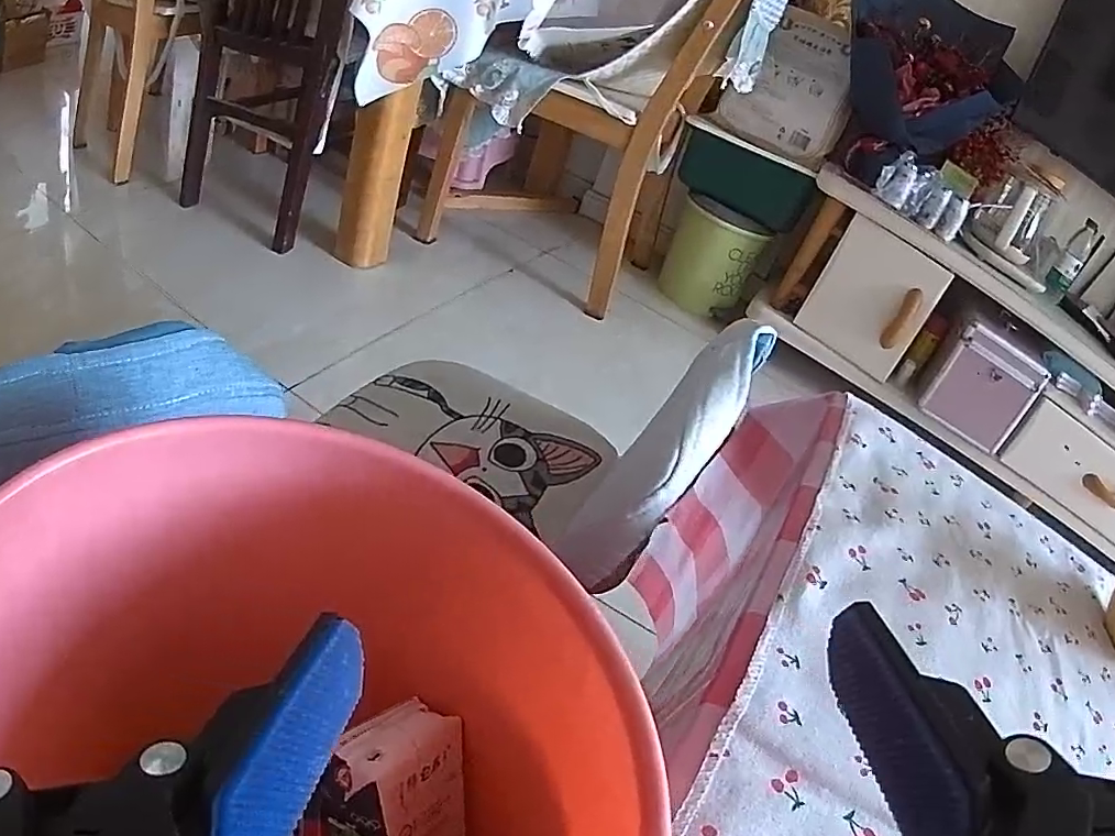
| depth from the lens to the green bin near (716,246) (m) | 1.42 |
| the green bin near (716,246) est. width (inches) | 8 |
